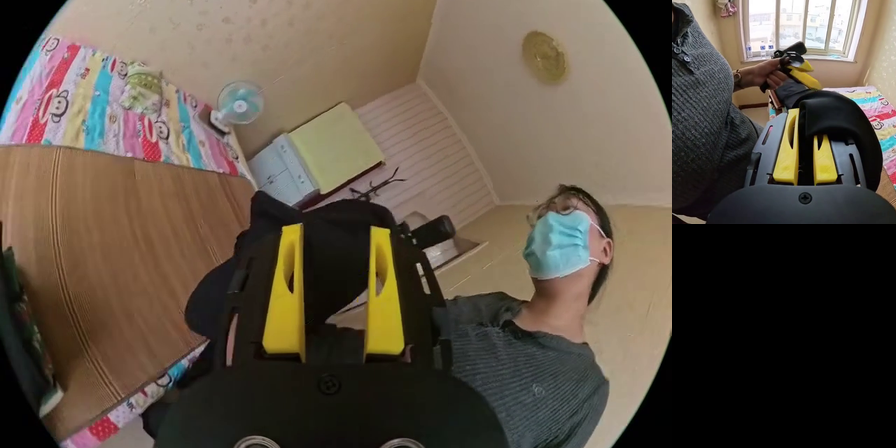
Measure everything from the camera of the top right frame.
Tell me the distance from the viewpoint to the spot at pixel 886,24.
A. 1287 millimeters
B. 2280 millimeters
A.
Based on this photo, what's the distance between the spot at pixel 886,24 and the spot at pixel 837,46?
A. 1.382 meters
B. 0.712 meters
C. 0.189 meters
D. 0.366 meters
A.
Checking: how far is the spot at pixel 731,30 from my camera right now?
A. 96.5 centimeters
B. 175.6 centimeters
B.
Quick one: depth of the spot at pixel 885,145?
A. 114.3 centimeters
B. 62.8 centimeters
A.
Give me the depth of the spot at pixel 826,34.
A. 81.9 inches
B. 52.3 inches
A.
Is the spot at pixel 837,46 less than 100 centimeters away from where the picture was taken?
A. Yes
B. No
B.
